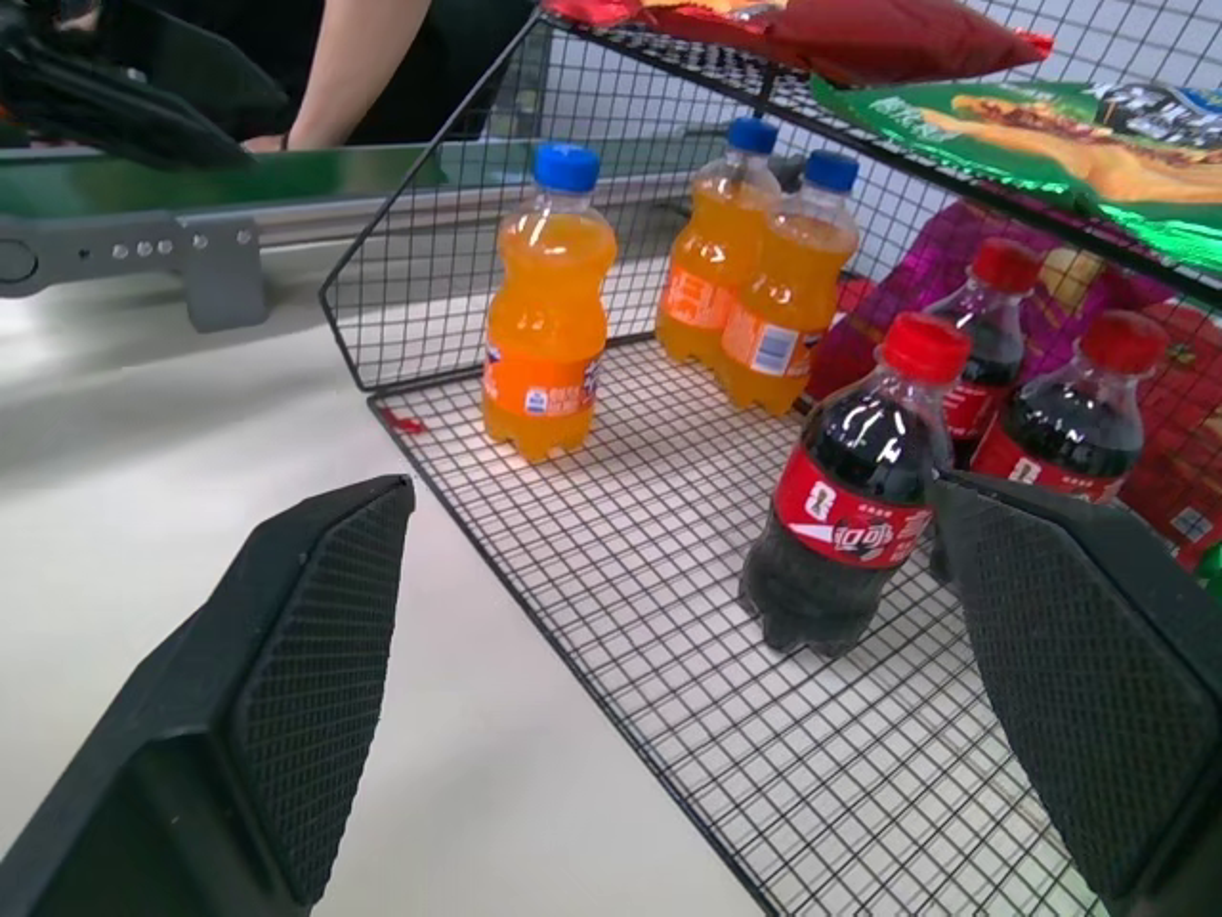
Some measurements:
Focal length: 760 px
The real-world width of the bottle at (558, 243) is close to 5 cm.
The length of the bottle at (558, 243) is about 16 cm.
